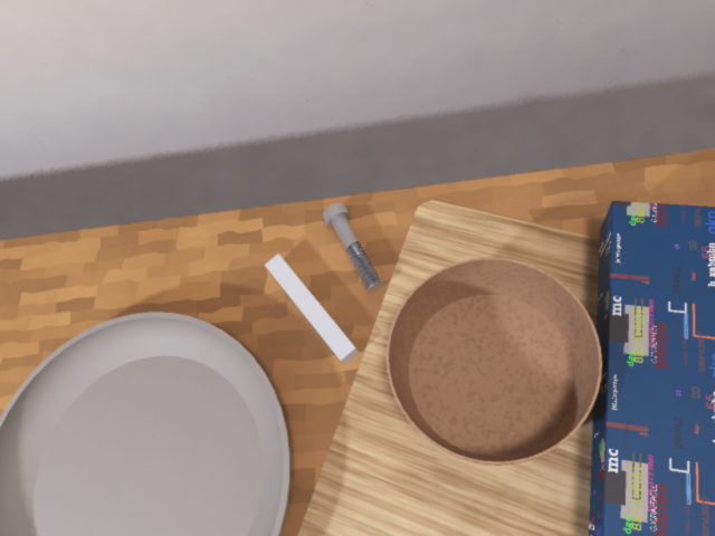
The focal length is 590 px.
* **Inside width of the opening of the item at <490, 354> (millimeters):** 117
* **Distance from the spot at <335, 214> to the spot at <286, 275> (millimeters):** 57
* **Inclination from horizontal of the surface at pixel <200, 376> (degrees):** 0
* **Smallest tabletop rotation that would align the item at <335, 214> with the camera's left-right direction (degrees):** 64
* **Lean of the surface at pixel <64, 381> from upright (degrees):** 52
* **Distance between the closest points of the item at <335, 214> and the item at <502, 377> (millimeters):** 39
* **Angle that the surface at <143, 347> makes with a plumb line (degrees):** 60
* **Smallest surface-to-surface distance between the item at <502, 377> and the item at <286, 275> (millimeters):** 32
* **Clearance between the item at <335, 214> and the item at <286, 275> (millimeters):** 32
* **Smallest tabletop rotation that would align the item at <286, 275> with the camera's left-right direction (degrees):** 52
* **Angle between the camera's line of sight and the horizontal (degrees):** 66
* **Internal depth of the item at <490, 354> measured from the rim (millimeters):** 47
